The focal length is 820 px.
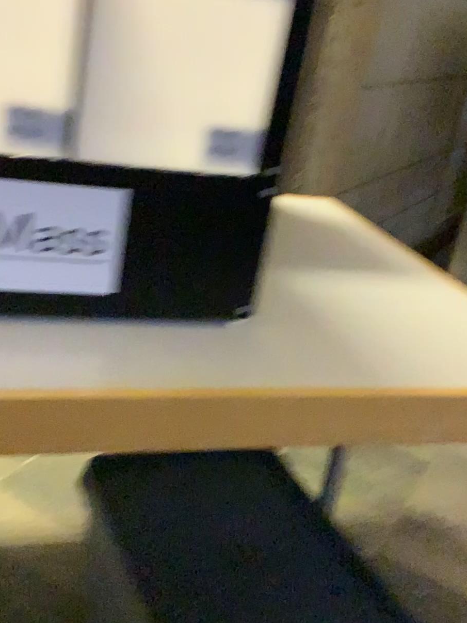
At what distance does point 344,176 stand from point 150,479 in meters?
1.51

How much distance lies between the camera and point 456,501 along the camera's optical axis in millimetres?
2173

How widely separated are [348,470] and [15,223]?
4.96 feet

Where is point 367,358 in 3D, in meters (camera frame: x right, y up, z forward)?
(0.17, -0.06, 1.04)

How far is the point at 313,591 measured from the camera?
48.9 inches

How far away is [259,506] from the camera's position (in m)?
1.41

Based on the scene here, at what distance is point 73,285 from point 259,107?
0.99 feet

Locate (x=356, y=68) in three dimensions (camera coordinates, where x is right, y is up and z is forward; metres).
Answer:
(0.35, 0.70, 2.35)

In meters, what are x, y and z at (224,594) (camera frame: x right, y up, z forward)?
(-0.01, -0.41, 1.20)

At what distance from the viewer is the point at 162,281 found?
1.00 metres

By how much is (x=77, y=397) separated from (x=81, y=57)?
1.18 feet

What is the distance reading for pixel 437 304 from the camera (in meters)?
1.29

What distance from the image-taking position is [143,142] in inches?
36.2

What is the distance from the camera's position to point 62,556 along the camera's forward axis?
168 centimetres

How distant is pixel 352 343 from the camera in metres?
1.08

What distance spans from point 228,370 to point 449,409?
28 cm

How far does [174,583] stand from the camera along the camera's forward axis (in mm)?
1195
